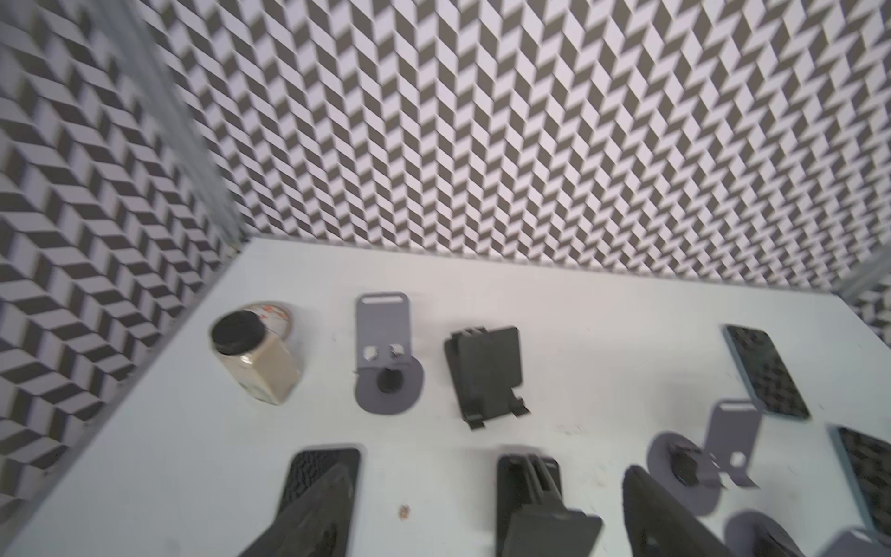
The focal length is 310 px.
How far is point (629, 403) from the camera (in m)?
0.423
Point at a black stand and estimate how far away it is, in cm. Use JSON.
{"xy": [486, 372], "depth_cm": 34.2}
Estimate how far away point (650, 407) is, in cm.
42.2
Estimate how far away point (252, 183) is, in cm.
51.0
